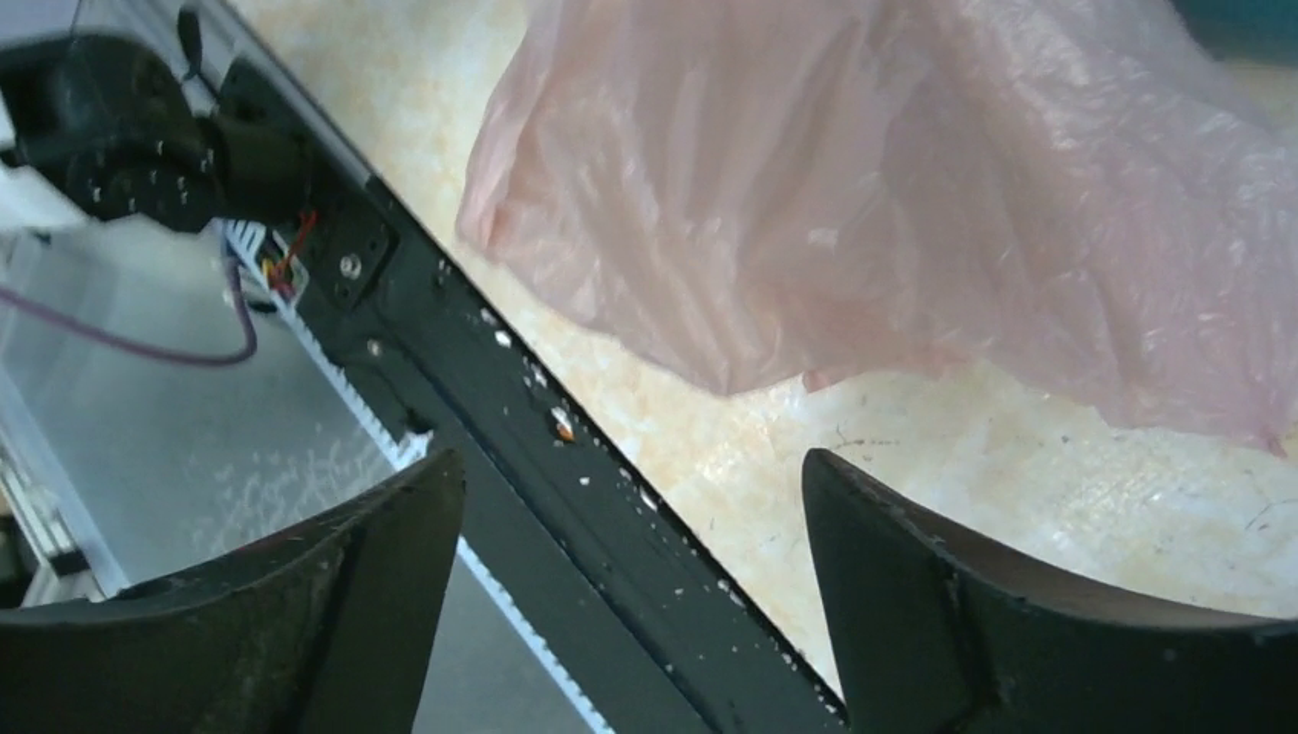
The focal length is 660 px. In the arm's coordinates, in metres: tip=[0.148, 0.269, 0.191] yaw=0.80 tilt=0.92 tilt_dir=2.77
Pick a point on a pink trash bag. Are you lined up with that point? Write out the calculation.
Pink trash bag: at (688, 184)
Spot straight below the gripper: (812, 398)
Offset right in the picture ≈ -0.007 m
Offset up in the picture ≈ 0.072 m
Picture right, in the arm's axes = (cos(yaw), sin(yaw)) = (cos(0.80), sin(0.80)) = (0.697, 0.717)
Picture up, in the arm's axes = (-sin(yaw), cos(yaw)) = (-0.717, 0.697)
Move = offset right · picture right + offset up · picture up = -0.007 · (0.697, 0.717) + 0.072 · (-0.717, 0.697) = (-0.057, 0.045) m
Target = tip + move = (0.148, 0.269) + (-0.057, 0.045) = (0.091, 0.314) m
Distance to move = √((-0.057)² + 0.045²) = 0.073 m
Lined up (within 0.02 m)? 0.073 ≥ 0.02, so no
